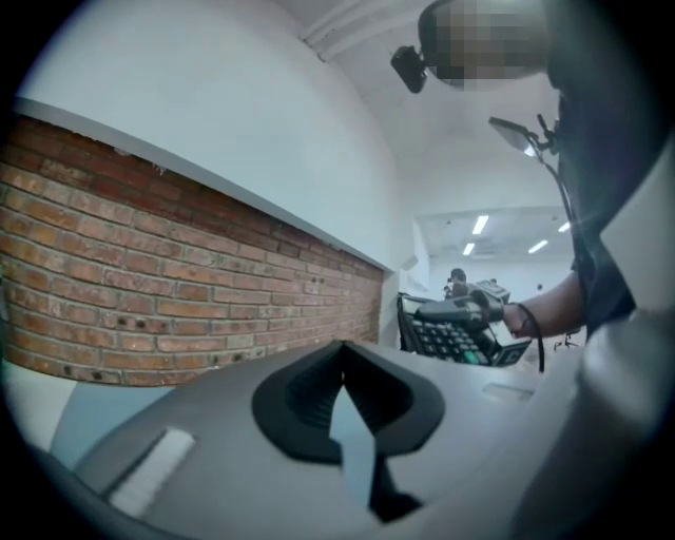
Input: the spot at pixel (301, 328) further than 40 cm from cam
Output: Yep
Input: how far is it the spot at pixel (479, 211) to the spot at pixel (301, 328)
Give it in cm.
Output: 202 cm
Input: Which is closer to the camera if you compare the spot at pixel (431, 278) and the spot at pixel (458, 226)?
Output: The spot at pixel (458, 226)
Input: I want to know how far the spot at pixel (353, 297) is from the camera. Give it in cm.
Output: 121 cm
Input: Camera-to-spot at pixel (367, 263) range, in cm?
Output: 143 cm
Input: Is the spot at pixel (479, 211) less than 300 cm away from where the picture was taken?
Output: Yep
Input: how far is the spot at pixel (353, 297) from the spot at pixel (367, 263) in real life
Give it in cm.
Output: 38 cm
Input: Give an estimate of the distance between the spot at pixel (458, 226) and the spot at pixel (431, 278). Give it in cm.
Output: 260 cm
